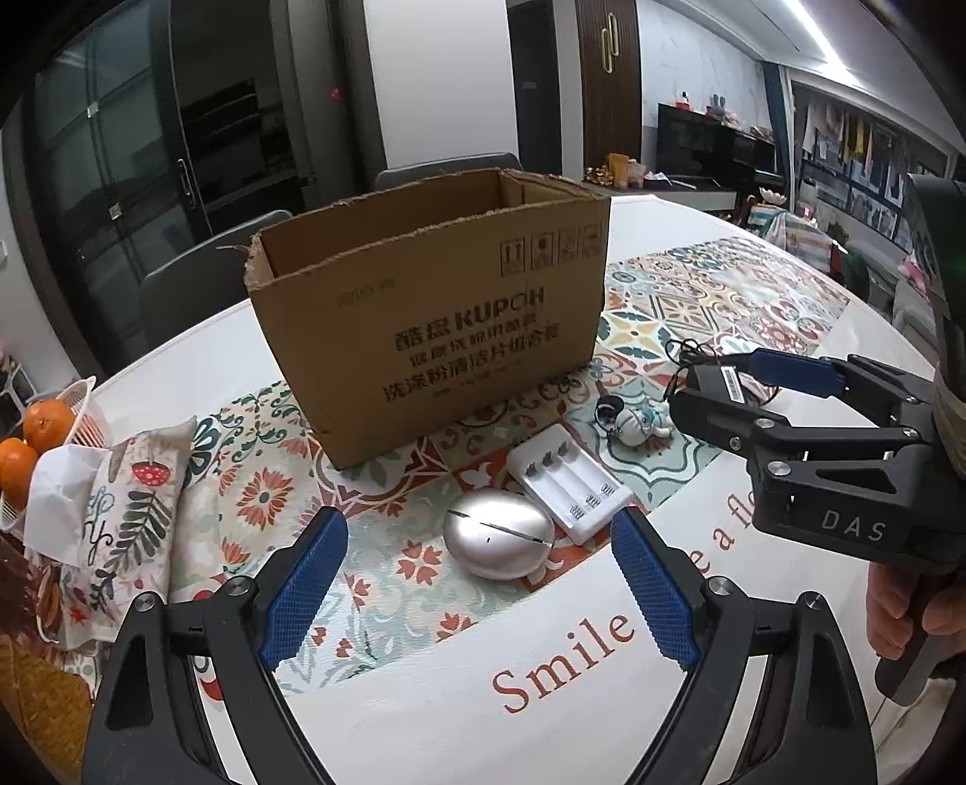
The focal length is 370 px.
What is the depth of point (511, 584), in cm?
19.0
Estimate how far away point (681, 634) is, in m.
0.061
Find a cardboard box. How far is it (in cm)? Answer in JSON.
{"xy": [414, 306], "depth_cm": 19.4}
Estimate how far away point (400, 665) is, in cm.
16.0
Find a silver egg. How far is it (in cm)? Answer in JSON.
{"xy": [498, 535], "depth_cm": 18.4}
